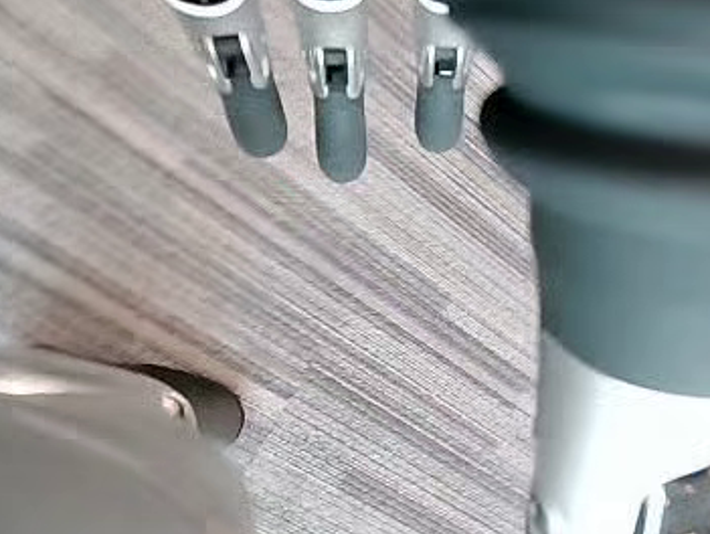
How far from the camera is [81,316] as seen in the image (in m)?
0.503

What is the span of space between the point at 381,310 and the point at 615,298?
501mm

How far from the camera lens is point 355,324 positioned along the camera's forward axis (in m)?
0.585

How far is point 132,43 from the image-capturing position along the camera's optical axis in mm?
530

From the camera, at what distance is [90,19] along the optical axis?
51.9 centimetres

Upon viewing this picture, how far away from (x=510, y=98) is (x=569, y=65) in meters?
0.015

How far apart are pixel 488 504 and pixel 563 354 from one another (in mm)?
572

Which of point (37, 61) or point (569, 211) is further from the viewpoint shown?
point (37, 61)

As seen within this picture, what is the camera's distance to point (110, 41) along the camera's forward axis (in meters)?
0.524

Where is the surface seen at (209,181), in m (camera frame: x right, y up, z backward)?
(-0.124, 0.074, -0.546)

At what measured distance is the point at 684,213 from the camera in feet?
0.266

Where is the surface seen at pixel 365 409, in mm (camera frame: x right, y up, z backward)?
(10, -137, -582)

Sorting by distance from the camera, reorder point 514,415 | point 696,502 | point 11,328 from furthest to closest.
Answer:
1. point 514,415
2. point 11,328
3. point 696,502

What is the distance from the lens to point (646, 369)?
101mm

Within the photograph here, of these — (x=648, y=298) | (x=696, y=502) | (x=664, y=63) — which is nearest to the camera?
(x=664, y=63)

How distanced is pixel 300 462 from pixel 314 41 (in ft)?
1.519

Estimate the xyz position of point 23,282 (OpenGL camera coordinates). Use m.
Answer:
(-0.249, -0.012, -0.491)

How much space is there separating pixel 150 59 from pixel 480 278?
368 millimetres

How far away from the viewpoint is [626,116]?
8.0cm

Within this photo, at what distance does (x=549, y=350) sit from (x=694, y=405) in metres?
0.028

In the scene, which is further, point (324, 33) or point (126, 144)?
point (126, 144)

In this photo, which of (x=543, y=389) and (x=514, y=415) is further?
(x=514, y=415)

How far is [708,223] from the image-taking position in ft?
0.266
